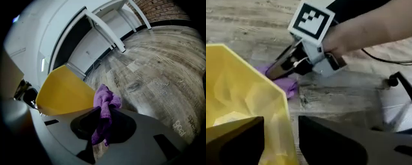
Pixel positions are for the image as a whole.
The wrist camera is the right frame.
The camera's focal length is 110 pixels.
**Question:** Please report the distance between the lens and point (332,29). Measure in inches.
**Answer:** 8.5 in

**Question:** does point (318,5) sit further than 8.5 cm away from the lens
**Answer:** Yes

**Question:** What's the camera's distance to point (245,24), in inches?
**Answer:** 18.7 in

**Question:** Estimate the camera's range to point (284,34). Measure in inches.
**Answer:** 21.2 in

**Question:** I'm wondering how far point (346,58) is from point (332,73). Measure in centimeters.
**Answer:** 40.4 cm

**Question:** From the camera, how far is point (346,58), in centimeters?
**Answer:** 61.3 cm

